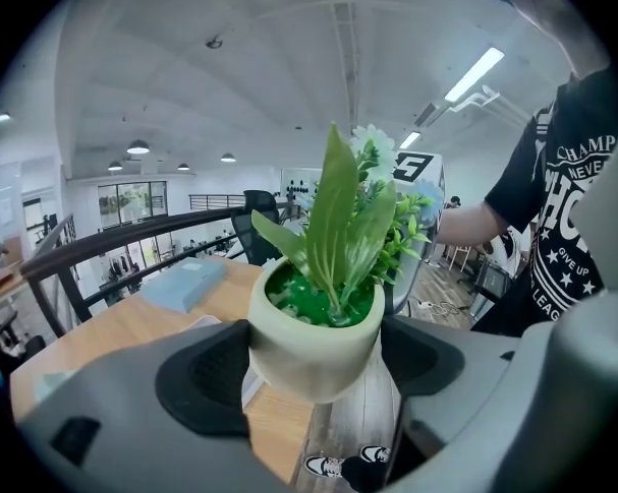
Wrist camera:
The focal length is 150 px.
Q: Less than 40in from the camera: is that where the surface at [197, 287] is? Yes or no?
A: Yes
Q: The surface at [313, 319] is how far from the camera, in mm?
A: 80mm
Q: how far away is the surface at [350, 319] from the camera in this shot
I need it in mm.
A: 78mm
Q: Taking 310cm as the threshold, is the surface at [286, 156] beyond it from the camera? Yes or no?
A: Yes
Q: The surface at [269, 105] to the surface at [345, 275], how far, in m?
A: 4.918m
